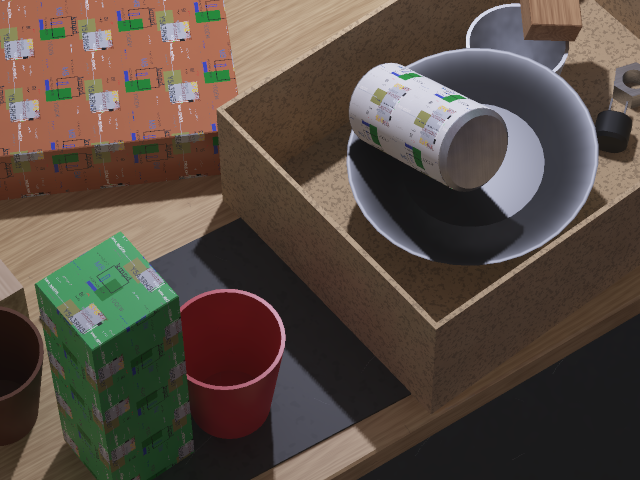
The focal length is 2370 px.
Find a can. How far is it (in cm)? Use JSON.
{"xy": [428, 126], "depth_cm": 175.8}
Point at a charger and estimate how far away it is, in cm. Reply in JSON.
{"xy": [613, 130], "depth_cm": 191.9}
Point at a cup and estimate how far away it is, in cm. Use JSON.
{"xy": [231, 356], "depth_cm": 180.6}
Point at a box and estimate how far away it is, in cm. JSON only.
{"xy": [117, 362], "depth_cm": 161.4}
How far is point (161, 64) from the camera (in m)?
1.924
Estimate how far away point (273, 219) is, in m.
1.848
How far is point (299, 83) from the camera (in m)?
1.867
